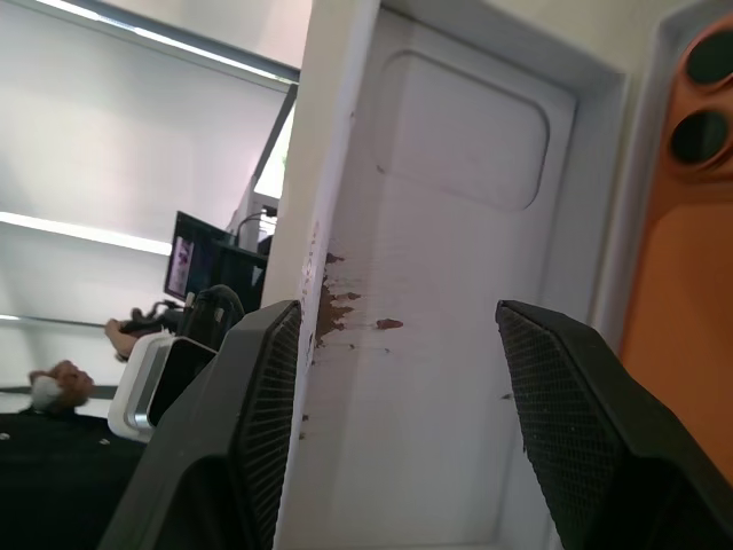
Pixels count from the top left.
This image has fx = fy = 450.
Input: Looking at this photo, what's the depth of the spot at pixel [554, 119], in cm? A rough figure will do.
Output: 21cm, roughly.
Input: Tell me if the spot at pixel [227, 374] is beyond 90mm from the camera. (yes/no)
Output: no
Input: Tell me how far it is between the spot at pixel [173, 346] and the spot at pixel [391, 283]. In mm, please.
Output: I get 101mm.
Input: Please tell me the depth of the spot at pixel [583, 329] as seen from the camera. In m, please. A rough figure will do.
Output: 0.08m from the camera.
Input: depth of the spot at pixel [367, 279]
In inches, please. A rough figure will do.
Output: Looks like 7in.
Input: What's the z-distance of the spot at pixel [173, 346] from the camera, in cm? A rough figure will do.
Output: Roughly 20cm from the viewpoint.
